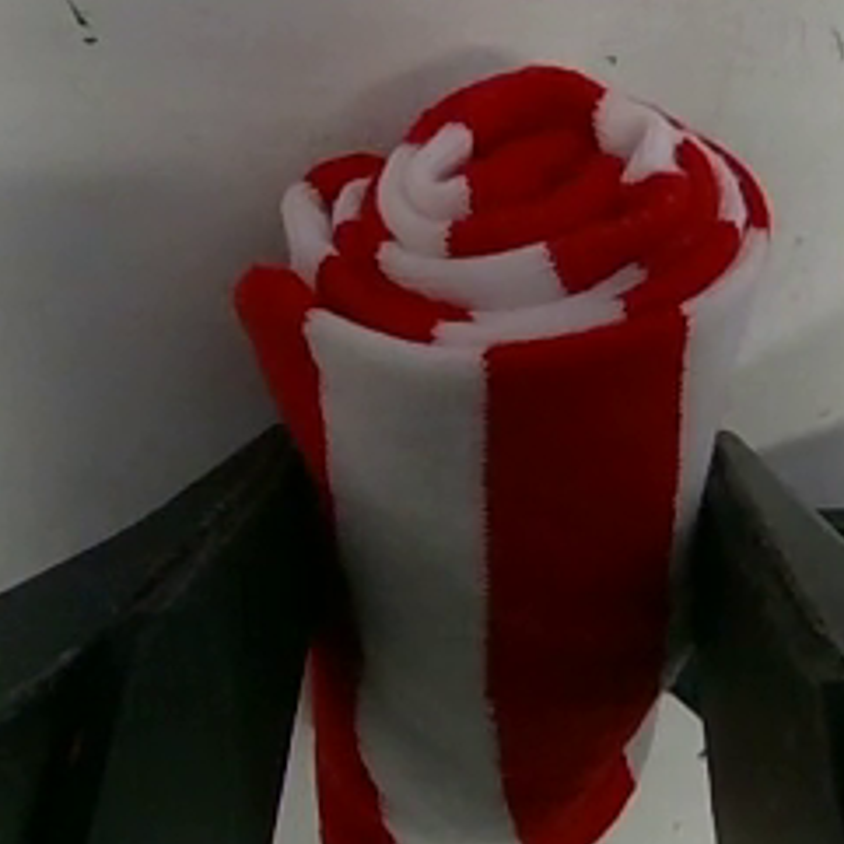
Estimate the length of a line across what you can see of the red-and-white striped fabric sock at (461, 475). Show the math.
Actual size: about 3.8 cm
Edges: (295, 440), (689, 525)
Apparent size = sqrt((689 - 295)^2 + (525 - 440)^2) = 403 px
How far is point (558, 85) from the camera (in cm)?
13.2
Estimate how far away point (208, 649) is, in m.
0.107
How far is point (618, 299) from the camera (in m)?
0.117
